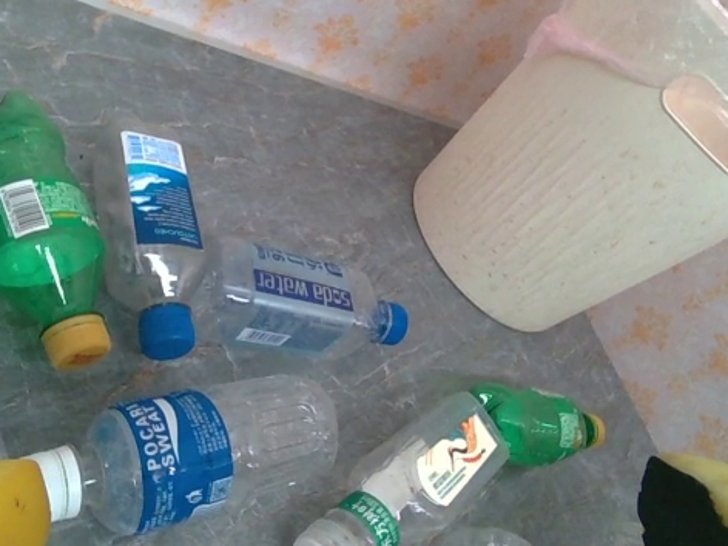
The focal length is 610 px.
Horizontally speaking, is the Pocari bottle located at x=201, y=448 right of the tool tip?
nope
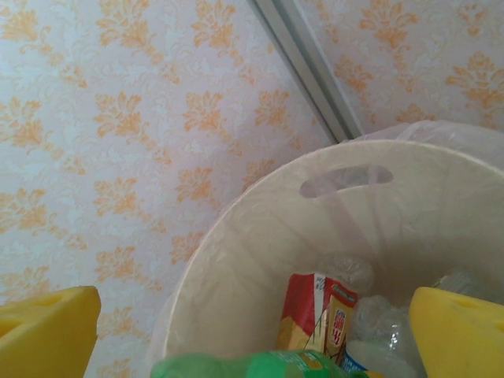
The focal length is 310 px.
Horizontally speaking, is the metal post located at x=303, y=66 right of the tool tip?
yep
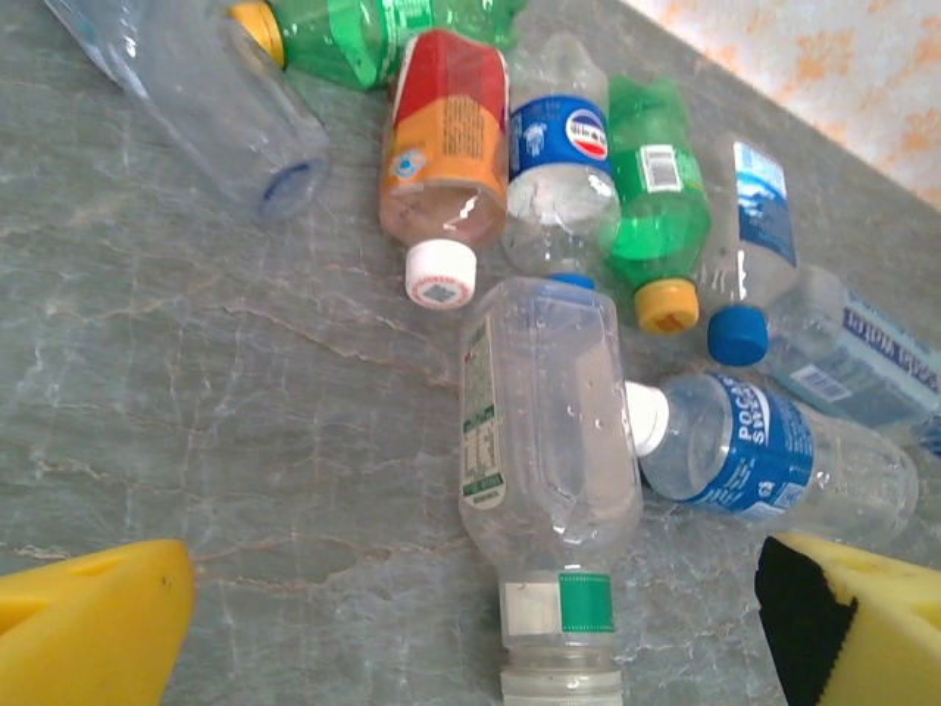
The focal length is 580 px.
Horizontally speaking, is the red-and-orange labelled bottle located at x=441, y=141 right of the tool tip?
nope
